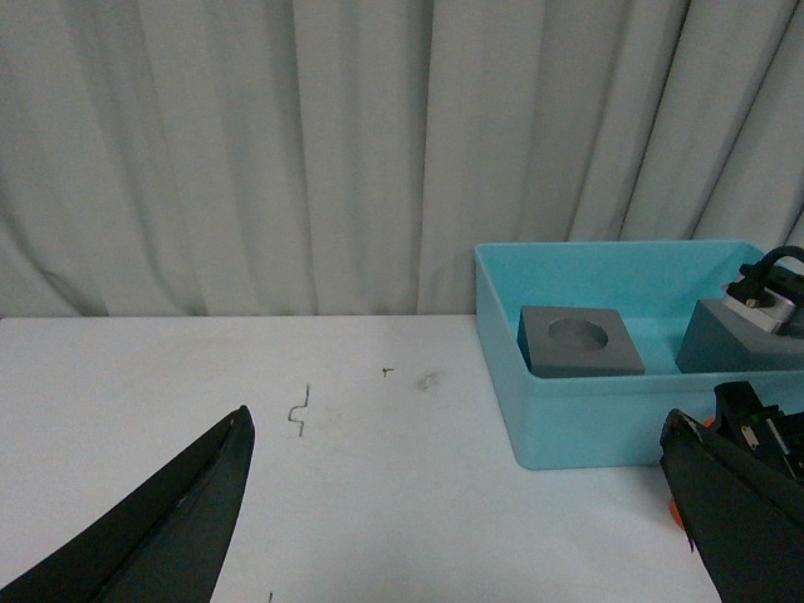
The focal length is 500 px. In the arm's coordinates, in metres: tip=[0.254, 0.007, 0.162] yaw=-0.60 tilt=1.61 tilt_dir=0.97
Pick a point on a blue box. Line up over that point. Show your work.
Blue box: pixel (579, 421)
Where the gripper would land: below the picture
Offset right in the picture ≈ 0.131 m
Offset up in the picture ≈ 0.213 m
Picture right, in the arm's axes = (cos(yaw), sin(yaw)) = (cos(-0.60), sin(-0.60)) = (0.825, -0.565)
Picture up, in the arm's axes = (-sin(yaw), cos(yaw)) = (0.565, 0.825)
Move = offset right · picture right + offset up · picture up = 0.131 · (0.825, -0.565) + 0.213 · (0.565, 0.825) = (0.228, 0.102) m
Goal = tip + move = (0.254, 0.007) + (0.228, 0.102) = (0.482, 0.109) m
Distance to move = √(0.228² + 0.102²) = 0.250 m
Lined up already (within 0.02 m)? 0.250 ≥ 0.02, so no
